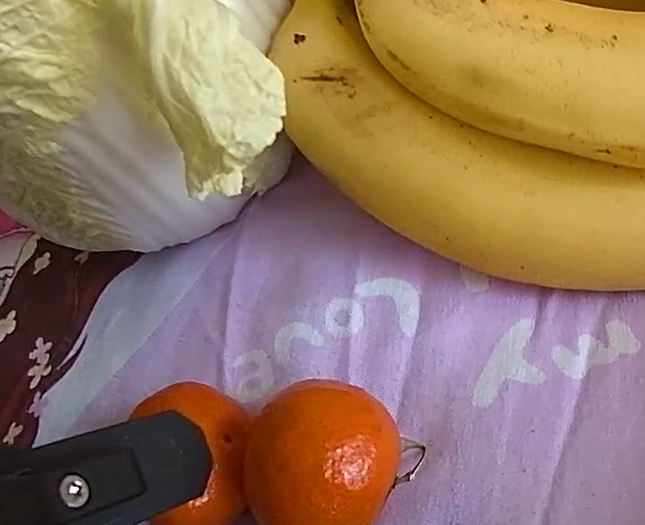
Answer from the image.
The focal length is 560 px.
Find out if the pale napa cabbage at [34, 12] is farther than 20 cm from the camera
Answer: No.
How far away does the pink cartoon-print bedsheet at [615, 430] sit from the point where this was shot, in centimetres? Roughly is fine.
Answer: Looks like 11 cm.
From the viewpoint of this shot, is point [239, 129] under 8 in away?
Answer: Yes.
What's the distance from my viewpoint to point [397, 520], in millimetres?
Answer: I'd say 118 mm.
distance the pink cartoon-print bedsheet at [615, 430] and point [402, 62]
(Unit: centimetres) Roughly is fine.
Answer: Somewhere around 10 cm.
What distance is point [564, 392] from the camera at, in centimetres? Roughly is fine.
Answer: Close to 12 cm.
